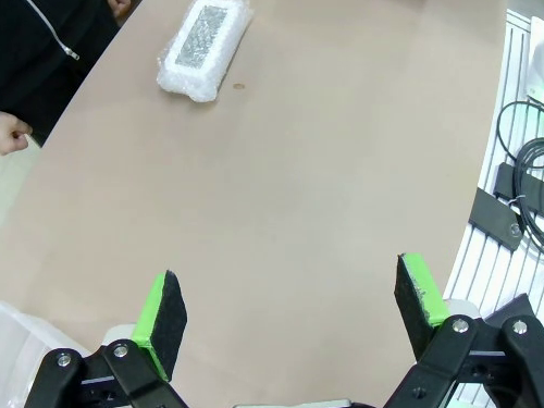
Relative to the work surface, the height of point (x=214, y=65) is 0.044 m.
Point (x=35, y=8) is 0.090 m above the work surface.
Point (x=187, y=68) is 0.050 m above the work surface.
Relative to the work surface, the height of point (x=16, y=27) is 0.089 m.
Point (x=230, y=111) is 0.000 m above the work surface.
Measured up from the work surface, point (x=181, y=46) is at 0.049 m.
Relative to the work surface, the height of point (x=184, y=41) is 0.049 m.
